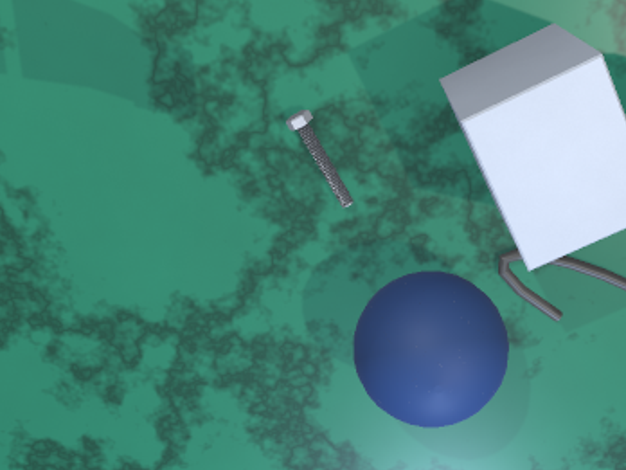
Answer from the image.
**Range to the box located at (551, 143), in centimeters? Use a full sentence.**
The depth of the box located at (551, 143) is 29.2 centimeters.

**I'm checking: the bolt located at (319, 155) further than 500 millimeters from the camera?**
No

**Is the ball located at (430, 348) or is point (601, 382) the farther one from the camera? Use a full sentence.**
Seen from the camera, of the ball located at (430, 348) and point (601, 382) the further one is point (601, 382).

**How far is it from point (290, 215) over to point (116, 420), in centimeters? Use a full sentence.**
The distance separating point (290, 215) and point (116, 420) is roughly 13.4 centimeters.

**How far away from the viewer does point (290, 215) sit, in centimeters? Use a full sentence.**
The distance from the camera to point (290, 215) is 37.9 centimeters.

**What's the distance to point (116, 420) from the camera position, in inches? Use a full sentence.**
The range from the camera to point (116, 420) is 16.5 inches.

